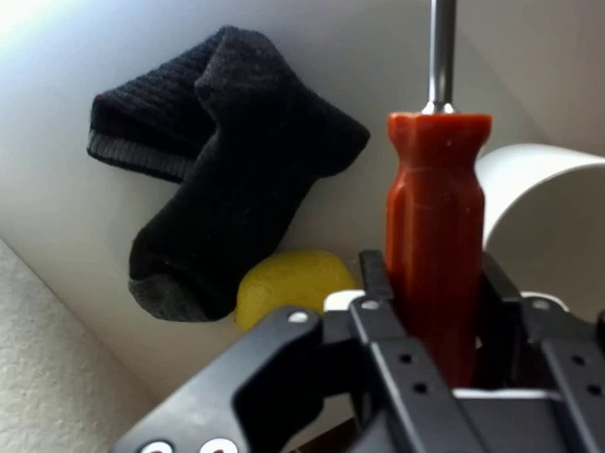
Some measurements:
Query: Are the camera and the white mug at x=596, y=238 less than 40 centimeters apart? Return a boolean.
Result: true
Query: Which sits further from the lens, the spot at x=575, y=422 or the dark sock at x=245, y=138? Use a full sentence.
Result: Ranking the dark sock at x=245, y=138 and the spot at x=575, y=422 by depth, the farther comes out as the dark sock at x=245, y=138.
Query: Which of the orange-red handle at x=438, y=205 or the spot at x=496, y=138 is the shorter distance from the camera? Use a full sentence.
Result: Comparing the orange-red handle at x=438, y=205 with the spot at x=496, y=138, the nearer to the camera is the orange-red handle at x=438, y=205.
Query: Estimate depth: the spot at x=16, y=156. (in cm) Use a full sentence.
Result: From the look of it, the spot at x=16, y=156 is 32.0 centimeters from the camera.
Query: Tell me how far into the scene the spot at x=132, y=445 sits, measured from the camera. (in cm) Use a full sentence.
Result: The distance between the lens and the spot at x=132, y=445 is 8.3 centimeters.
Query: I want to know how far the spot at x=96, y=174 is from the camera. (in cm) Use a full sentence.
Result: From where the picture was taken, the spot at x=96, y=174 is about 31.9 centimeters away.
